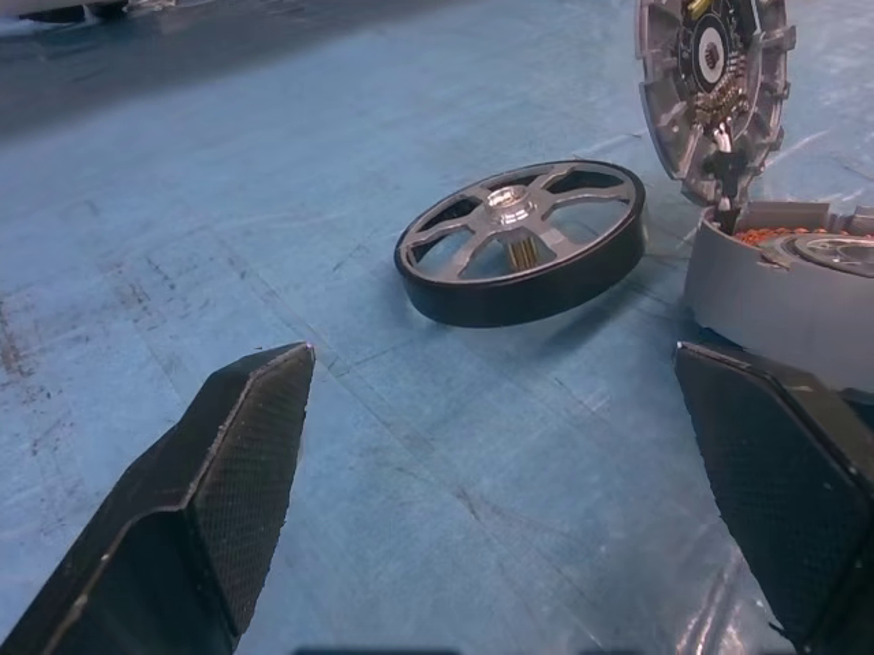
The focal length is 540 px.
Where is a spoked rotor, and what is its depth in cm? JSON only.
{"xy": [553, 272], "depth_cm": 14.9}
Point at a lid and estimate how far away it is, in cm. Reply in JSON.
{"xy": [714, 89], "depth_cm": 14.3}
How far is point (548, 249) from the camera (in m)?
0.158
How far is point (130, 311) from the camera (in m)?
0.207
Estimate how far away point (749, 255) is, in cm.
13.4
